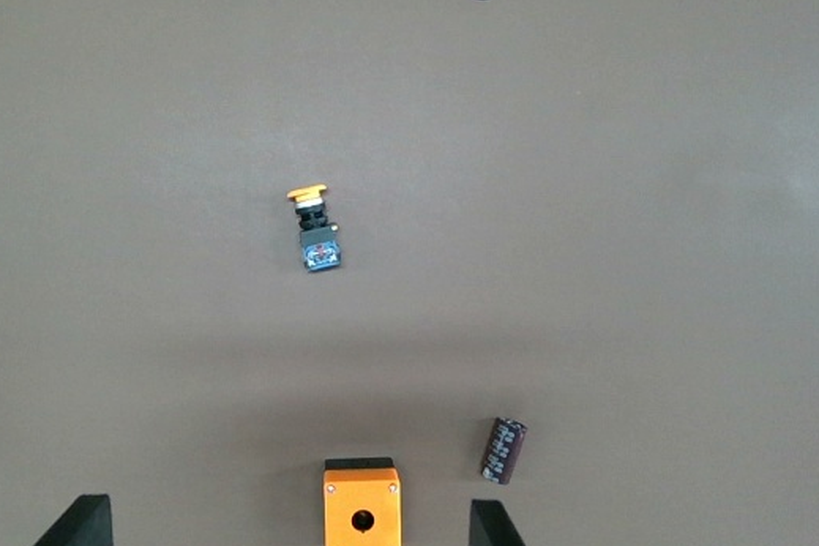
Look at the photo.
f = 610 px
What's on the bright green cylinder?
It's dark, not green, with pale markings.

how far is the hand from the orange box at (362,512) at the finger tips
Roughly is fine. Answer in a sentence.
From the end effector fingertips to the orange box at (362,512) it is 0.45 meters.

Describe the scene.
A plain grey surface holds a push-button switch with a yellow cap and a blue end, a dark cylinder with pale markings, and an orange box with a black base and a round hole. Two dark gripper fingers show at the bottom edge, on either side of the box.

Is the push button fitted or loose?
Loose, lying on its side

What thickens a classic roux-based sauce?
Flour cooked in fat

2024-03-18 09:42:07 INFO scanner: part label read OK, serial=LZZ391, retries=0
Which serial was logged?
LZZ391

